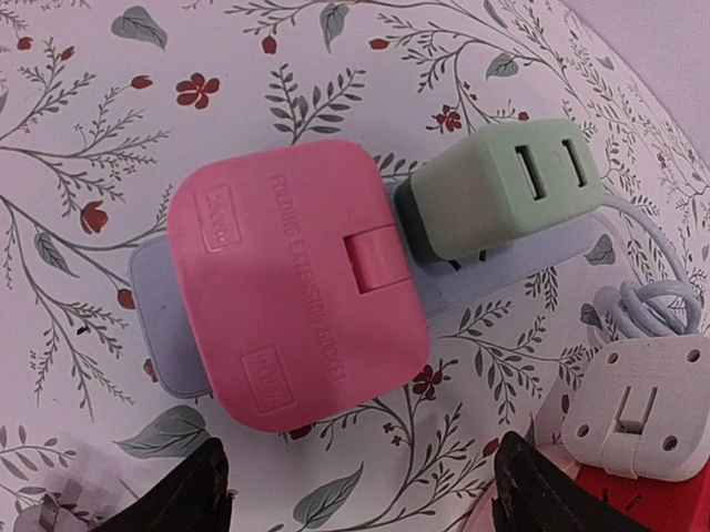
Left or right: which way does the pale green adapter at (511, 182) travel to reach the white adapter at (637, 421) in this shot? right
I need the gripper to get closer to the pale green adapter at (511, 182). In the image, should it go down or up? up
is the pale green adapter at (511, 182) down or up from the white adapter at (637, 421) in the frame up
